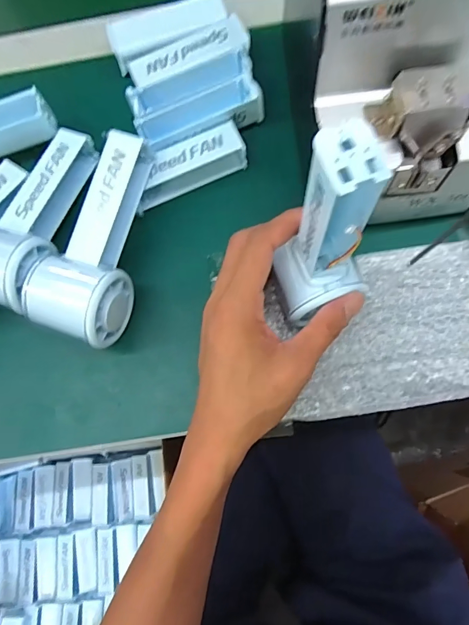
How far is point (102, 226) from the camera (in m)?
0.278
